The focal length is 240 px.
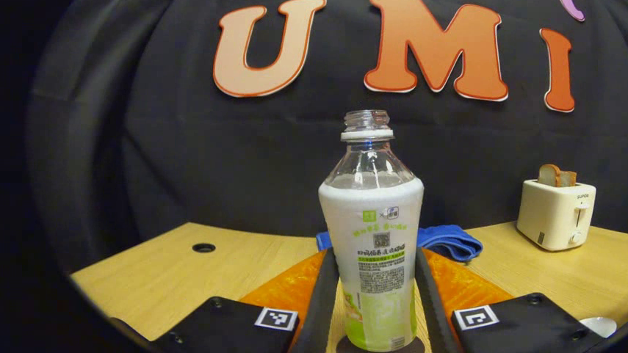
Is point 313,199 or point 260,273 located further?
point 313,199

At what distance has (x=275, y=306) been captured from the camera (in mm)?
86

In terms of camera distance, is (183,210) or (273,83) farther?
(183,210)

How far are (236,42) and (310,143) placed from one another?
354 mm

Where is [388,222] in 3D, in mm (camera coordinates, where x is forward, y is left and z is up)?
(95, -31, -23)

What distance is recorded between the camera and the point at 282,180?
0.50 metres

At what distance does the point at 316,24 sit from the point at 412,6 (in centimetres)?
22.8

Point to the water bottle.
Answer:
(373, 244)

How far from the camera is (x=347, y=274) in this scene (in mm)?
115

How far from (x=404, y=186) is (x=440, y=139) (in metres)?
0.39

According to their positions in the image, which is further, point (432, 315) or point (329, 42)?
point (329, 42)

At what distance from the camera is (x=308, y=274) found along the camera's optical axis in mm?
110

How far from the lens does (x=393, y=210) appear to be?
0.305 feet

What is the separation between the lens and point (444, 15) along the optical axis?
33.8 cm

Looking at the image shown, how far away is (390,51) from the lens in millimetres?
381

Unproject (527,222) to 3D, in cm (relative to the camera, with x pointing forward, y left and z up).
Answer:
(35.6, -46.8, -14.7)

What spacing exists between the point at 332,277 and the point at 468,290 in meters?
0.07

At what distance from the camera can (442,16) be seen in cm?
33.9
